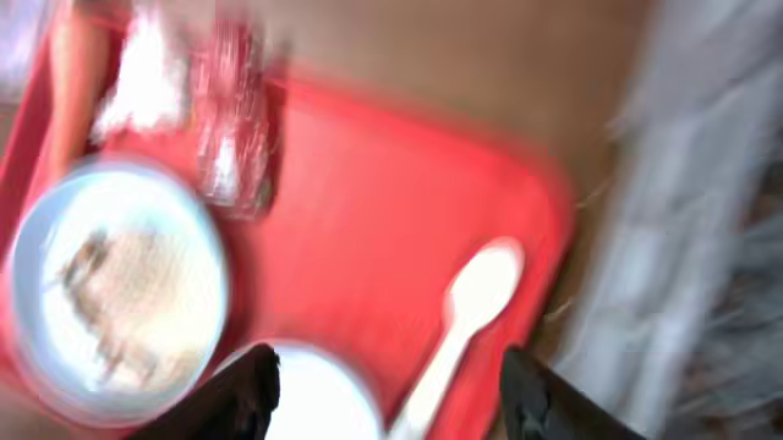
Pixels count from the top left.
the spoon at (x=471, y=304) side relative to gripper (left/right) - Right.
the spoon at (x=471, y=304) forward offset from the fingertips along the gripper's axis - 140mm.
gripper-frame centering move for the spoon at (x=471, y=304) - Right 54mm, down 87mm.
